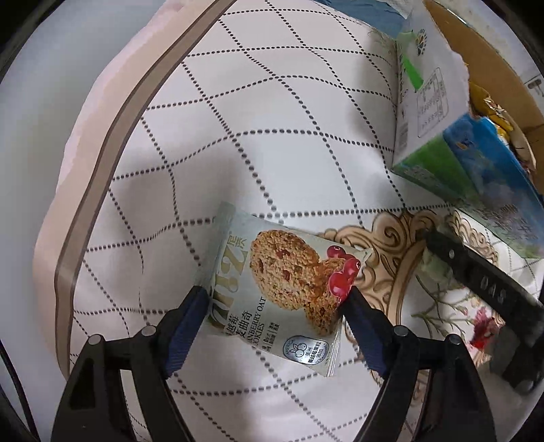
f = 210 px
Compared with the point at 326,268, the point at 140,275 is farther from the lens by 21 mm.
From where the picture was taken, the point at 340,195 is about 136 mm away.
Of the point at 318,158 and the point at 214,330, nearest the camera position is the point at 214,330.
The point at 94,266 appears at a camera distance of 121 mm.
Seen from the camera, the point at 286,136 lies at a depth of 131 mm.
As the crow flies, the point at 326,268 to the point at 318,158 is 73 mm.
